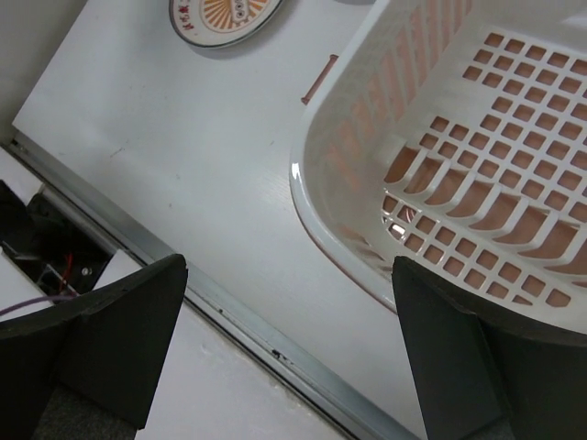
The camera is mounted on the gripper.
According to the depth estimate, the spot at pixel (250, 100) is 47.9 cm from the camera.
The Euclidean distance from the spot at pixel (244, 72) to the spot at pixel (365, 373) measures 40.6 cm.
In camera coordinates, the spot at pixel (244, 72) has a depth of 49.3 cm.
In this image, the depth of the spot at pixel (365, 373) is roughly 36.3 cm.
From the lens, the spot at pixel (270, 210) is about 43.6 cm away.
